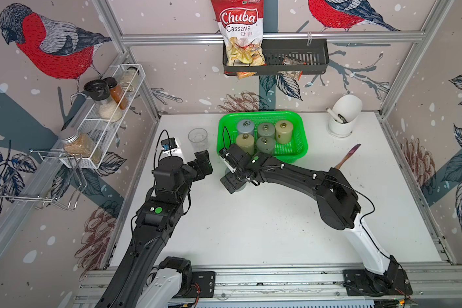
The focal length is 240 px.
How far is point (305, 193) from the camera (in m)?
0.611
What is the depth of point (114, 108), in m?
0.750
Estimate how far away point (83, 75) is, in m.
0.777
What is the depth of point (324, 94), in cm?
121.3
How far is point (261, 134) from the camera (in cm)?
104.9
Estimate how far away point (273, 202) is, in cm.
91.8
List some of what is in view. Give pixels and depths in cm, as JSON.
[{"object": "orange spice bottle", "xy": [116, 92], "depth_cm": 76.3}, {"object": "aluminium base rail", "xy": [278, 283], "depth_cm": 75.7}, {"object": "white wire spice rack", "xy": [85, 145], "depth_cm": 62.3}, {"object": "white utensil handle", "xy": [336, 117], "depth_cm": 106.1}, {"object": "wire hanging rack", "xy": [72, 154], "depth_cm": 60.8}, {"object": "pale spice jar", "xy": [128, 76], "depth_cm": 87.5}]
